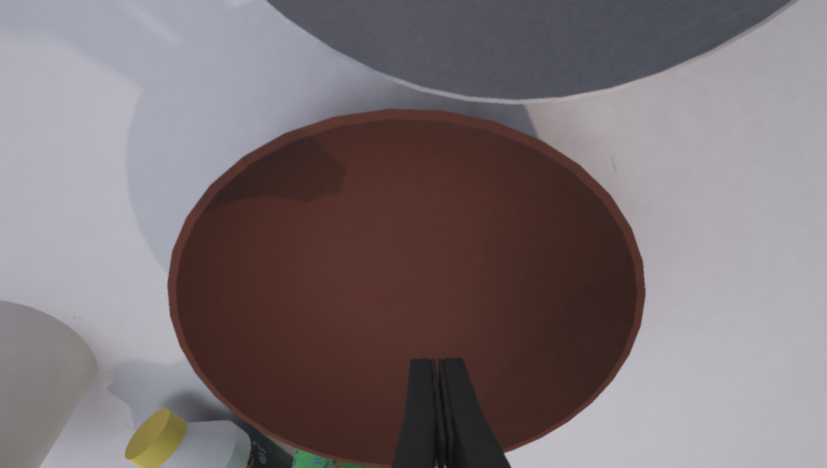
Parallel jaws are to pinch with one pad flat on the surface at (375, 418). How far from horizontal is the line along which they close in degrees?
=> ~27°.
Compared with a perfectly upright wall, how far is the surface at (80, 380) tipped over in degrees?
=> ~3°.
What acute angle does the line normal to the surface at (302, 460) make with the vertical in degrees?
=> ~89°.
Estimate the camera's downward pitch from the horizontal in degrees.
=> ~57°.
